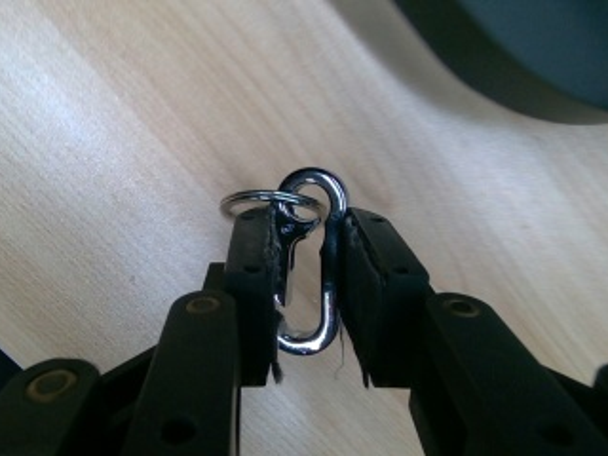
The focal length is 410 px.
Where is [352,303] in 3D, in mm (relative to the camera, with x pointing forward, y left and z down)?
(94, -11, 17)

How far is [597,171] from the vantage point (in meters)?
0.150

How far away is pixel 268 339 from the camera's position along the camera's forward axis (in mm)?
80

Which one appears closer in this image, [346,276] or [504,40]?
[346,276]

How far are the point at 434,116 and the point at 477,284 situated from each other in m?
0.061

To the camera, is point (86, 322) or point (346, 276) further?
point (86, 322)

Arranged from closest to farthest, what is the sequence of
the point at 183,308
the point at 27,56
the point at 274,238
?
the point at 183,308 → the point at 274,238 → the point at 27,56

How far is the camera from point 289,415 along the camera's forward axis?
15.2 cm

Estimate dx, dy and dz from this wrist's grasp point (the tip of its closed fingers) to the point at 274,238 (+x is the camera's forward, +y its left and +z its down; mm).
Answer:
(-15, 8, -4)

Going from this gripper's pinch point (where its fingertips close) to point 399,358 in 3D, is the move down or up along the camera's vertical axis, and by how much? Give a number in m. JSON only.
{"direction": "down", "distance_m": 0.019}

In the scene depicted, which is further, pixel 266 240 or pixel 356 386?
pixel 356 386

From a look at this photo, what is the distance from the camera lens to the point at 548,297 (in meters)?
0.156

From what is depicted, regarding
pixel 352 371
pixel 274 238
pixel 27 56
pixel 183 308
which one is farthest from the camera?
pixel 352 371

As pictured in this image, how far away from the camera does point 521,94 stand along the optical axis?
12.6 centimetres

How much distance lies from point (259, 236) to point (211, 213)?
0.168 ft

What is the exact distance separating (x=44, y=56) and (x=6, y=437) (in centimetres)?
11.8

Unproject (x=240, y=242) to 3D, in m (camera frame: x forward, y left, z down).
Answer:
(0.088, 0.014, 0.003)

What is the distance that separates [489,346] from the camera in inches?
2.59

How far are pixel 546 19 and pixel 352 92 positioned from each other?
65 millimetres

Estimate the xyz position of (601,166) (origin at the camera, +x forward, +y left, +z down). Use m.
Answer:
(0.149, -0.102, -0.021)

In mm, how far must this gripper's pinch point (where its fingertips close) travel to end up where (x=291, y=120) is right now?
47

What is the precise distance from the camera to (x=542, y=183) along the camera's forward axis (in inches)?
5.83

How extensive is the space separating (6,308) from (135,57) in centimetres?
9.5

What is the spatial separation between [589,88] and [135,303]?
16.8 centimetres

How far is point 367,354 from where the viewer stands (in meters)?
0.083

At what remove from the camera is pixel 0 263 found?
0.131 m

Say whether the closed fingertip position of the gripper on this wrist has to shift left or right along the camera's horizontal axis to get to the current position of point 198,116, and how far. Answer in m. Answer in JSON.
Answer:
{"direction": "left", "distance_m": 0.035}
